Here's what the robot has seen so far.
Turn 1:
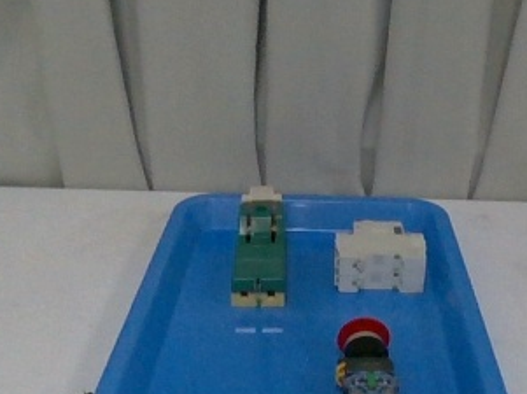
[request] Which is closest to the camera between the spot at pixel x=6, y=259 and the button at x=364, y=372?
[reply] The button at x=364, y=372
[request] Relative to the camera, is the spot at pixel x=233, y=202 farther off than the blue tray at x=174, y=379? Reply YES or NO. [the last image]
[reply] YES
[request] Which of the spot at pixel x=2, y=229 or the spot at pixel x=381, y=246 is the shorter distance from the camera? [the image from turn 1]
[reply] The spot at pixel x=381, y=246
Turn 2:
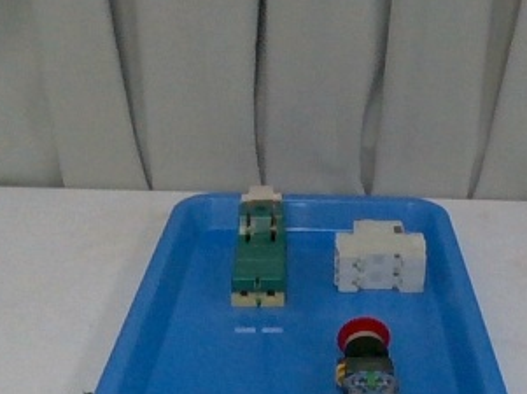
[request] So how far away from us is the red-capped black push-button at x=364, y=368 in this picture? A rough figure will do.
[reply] Roughly 45 centimetres
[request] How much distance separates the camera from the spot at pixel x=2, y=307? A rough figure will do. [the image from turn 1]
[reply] Roughly 60 centimetres
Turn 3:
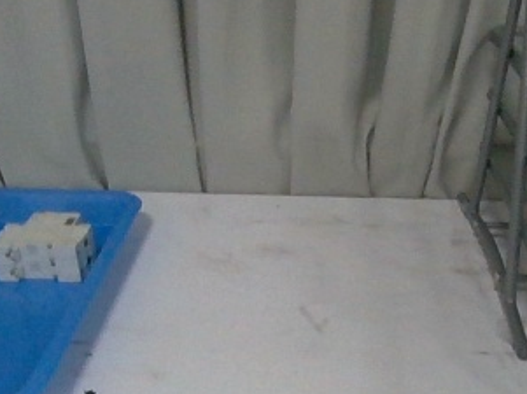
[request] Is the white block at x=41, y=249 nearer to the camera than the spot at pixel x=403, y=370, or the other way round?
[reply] The spot at pixel x=403, y=370
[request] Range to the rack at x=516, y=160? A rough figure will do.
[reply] Roughly 54 centimetres
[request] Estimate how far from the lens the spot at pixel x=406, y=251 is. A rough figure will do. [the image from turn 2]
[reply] Roughly 57 centimetres
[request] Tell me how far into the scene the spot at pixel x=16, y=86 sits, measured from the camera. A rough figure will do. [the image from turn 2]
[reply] Roughly 73 centimetres
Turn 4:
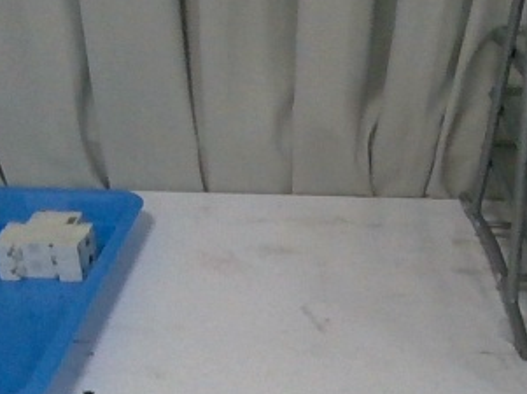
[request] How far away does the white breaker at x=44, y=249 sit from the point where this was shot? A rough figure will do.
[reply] Roughly 62 centimetres
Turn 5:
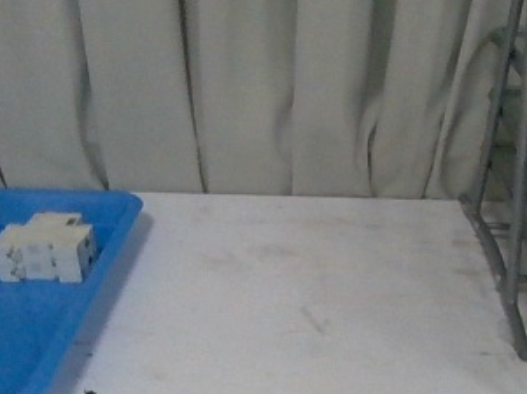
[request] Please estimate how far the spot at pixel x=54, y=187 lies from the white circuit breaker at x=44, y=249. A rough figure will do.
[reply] Roughly 19 centimetres
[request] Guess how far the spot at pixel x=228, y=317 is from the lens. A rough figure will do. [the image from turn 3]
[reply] Roughly 58 centimetres
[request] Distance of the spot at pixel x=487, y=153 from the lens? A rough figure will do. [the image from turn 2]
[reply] Roughly 72 centimetres
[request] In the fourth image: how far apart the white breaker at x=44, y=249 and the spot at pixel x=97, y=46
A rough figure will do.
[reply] Roughly 21 centimetres
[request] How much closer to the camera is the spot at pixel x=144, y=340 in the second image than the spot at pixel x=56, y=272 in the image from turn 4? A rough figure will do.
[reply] 13 centimetres
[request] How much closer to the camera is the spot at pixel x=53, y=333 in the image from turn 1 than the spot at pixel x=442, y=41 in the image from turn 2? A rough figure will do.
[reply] 10 centimetres
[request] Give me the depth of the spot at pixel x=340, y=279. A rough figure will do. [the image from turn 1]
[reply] Roughly 58 centimetres
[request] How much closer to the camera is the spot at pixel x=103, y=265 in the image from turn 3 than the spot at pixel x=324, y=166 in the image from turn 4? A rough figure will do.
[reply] 12 centimetres
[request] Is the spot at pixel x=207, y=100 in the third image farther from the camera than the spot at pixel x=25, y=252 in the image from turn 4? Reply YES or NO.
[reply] YES
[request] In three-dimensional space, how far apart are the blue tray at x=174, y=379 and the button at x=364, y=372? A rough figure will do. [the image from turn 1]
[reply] Roughly 14 centimetres
